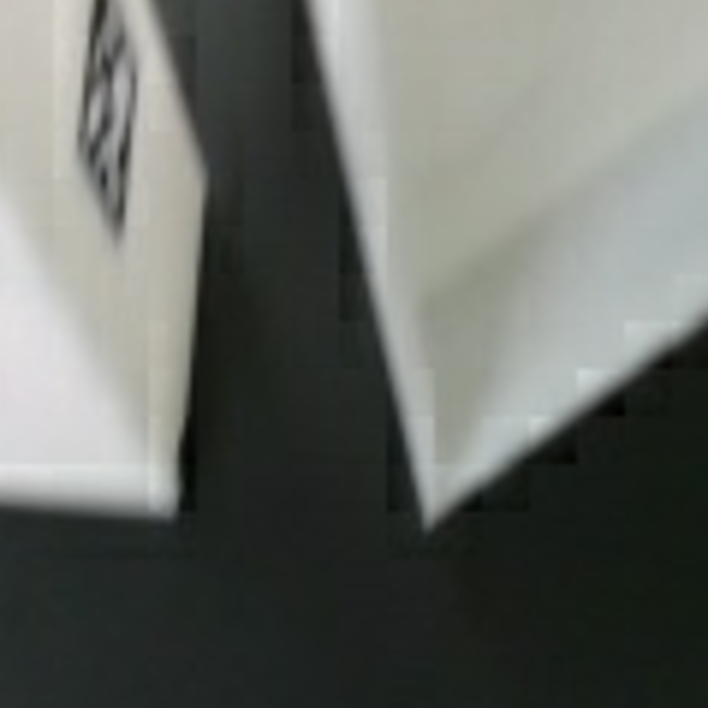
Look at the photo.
The point at 490,484 appears at a camera distance of 0.193 m.
In camera coordinates, the point at 526,240 has a depth of 0.198 m.
Depth comparison of the point at 603,484 and the point at 68,365: the farther is the point at 603,484.
Relative to the camera, the point at 127,443 sits at a depth of 0.184 m.
From the viewpoint of this photo, the point at 705,383 is 0.190 m away.
The camera's distance to the point at 187,217 comes out to 0.203 m.
